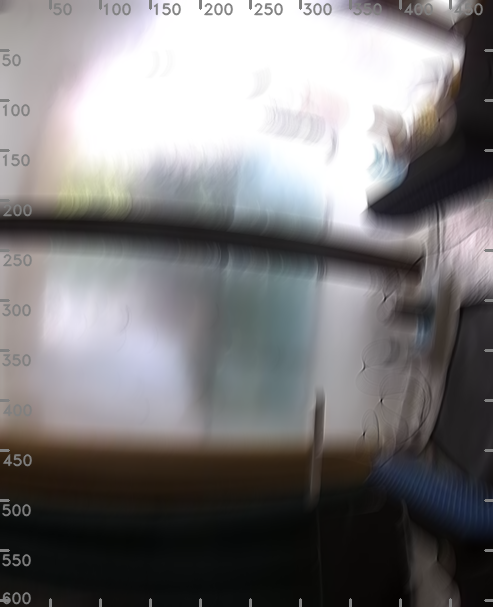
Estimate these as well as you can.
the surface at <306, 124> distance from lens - 32.2 inches.
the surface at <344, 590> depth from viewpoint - 21.5 inches.
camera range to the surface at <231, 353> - 32.9 inches.
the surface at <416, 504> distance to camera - 3.1 inches.
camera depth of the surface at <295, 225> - 32.1 inches.
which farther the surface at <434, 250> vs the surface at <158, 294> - The surface at <158, 294>.
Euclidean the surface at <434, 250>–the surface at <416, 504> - 28.4 inches.
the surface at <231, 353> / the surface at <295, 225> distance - 12.6 inches.
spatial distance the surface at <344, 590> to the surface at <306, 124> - 40.0 inches.
